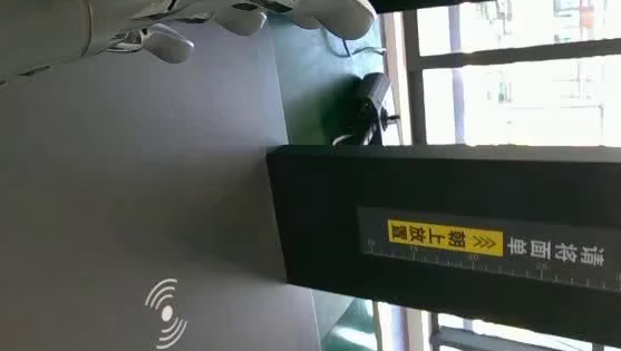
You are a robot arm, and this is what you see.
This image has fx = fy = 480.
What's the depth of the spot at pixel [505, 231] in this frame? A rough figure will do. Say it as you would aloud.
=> Fourteen inches.
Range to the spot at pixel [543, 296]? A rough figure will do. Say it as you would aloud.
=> Fifteen inches.
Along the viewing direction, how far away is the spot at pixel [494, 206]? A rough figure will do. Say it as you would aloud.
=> Fourteen inches.
